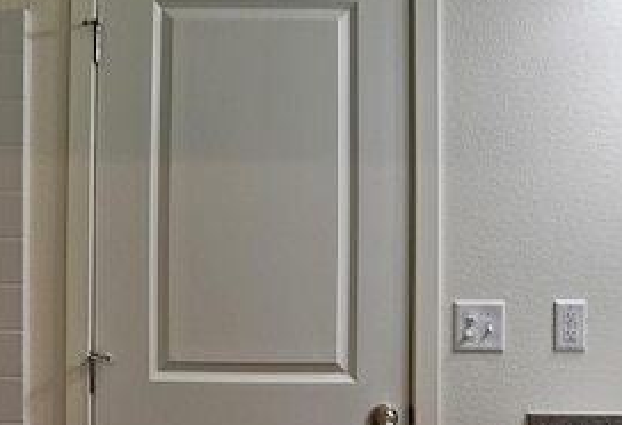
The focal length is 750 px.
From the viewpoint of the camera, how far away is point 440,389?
67.4 inches

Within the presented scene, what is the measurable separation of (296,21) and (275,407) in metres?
0.87

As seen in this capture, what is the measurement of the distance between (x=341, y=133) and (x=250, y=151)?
0.21m

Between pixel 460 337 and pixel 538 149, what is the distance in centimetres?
46

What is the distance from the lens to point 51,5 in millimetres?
1670

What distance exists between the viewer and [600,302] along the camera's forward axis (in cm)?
176

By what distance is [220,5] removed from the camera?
5.58 ft

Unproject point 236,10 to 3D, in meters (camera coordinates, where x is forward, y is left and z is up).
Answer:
(1.70, 0.17, 0.46)

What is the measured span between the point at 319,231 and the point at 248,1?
0.54m

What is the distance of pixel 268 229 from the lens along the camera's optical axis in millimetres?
1689

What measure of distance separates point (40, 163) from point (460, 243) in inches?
38.0

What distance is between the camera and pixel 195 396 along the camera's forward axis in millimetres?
1661

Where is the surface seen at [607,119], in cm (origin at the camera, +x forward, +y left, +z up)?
(177, -66, 21)

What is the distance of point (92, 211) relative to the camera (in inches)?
65.1

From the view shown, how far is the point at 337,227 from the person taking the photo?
5.59 ft

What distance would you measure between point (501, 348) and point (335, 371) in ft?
1.24

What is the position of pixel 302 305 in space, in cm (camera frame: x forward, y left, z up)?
(169, 2, -21)

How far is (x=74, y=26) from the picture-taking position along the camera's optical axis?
166 cm
